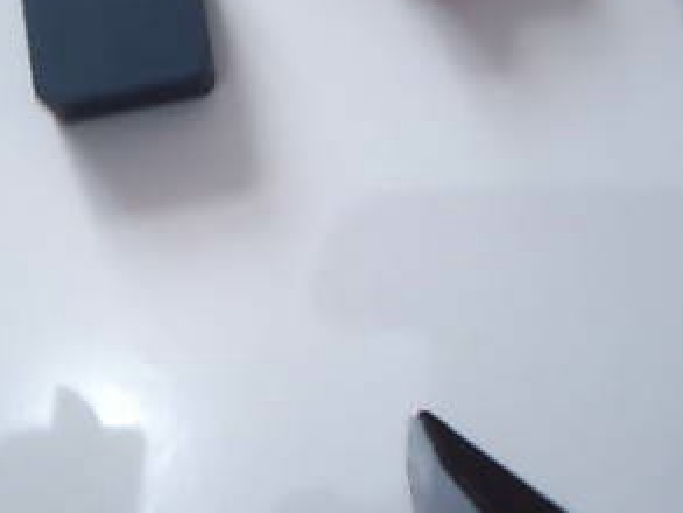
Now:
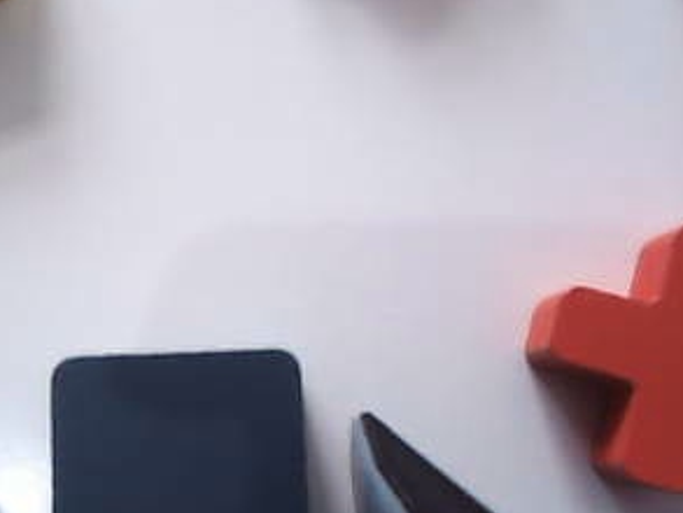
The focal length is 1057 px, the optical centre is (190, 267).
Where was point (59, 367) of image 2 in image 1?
out of view
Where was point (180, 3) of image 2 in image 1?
out of view
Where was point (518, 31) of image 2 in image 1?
out of view
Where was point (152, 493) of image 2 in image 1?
[90, 15]
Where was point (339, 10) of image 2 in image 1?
out of view
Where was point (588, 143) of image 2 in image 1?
out of view
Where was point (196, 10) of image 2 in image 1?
out of view
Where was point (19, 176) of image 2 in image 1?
out of view
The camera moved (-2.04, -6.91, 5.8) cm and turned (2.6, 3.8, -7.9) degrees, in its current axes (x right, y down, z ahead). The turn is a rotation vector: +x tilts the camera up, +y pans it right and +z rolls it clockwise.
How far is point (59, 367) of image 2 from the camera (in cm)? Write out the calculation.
Same point in image 1: out of view, so can't triangulate
Depth by eye ≈ 13.8 cm
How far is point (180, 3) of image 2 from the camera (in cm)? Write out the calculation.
Same point in image 1: out of view, so can't triangulate
Depth by eye ≈ 15.7 cm
